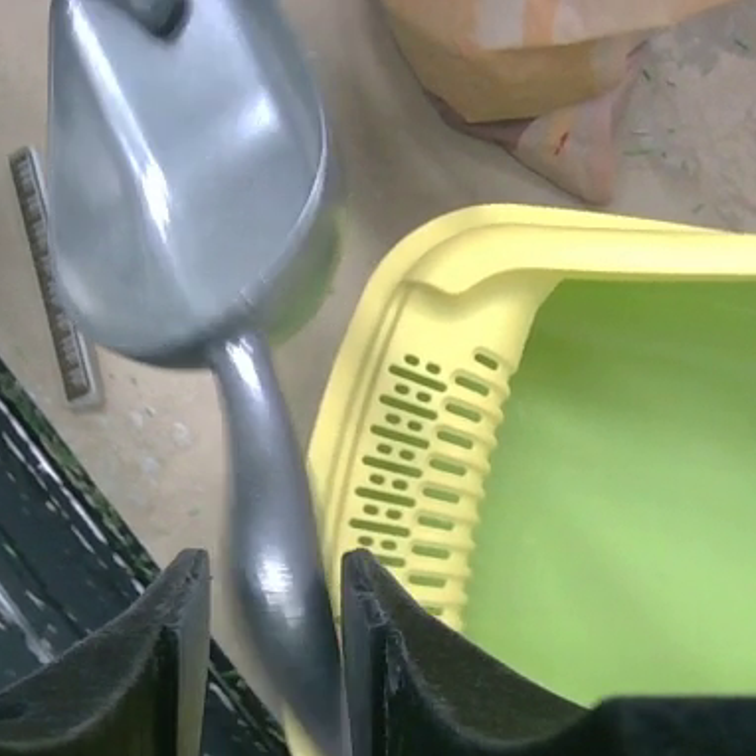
To grab the silver scoop seen at <192, 161> from the side while staying clear of the small notched ruler seen at <78, 363>, approach from its left or right side, camera's view?

right

When pixel columns are numbered from the left, which object has the smaller column index, the small notched ruler seen at <78, 363> or the silver scoop seen at <192, 161>?

the small notched ruler

If a second camera were placed far out along the first camera's view direction, facing back at it, which object would it see as closer, the small notched ruler seen at <78, 363> or the silver scoop seen at <192, 161>?

the small notched ruler

